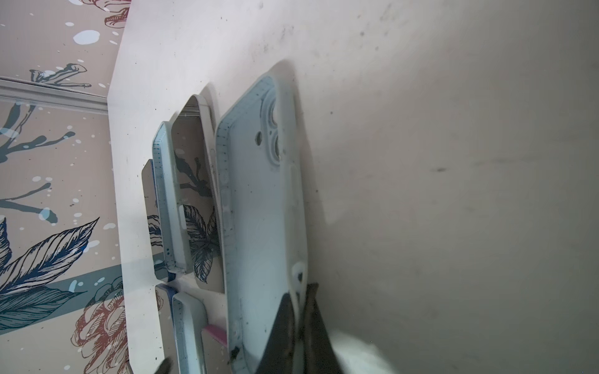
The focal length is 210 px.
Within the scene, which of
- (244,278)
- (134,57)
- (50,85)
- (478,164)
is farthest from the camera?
(50,85)

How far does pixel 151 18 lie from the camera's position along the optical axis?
271 millimetres

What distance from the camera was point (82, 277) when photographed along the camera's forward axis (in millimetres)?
584

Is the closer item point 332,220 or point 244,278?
point 332,220

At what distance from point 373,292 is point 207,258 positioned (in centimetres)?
13.9

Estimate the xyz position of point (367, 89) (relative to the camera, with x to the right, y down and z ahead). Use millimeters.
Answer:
(26, -34, 81)

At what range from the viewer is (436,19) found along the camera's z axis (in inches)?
2.57

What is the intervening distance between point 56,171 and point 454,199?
86.7 cm

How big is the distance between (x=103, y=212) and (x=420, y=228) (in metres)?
0.837

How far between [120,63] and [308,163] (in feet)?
1.773

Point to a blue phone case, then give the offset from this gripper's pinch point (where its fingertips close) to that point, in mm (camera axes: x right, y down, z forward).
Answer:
(262,210), offset (-20, -36, 29)

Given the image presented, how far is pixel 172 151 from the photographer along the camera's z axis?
0.650ft

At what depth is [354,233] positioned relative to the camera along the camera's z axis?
0.292 ft

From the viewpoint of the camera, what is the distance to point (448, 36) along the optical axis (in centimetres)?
6.3

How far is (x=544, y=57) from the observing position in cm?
5.1

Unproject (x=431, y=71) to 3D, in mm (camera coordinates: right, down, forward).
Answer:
(42, -33, 67)

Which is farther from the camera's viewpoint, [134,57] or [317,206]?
[134,57]

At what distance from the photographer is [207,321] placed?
0.634ft
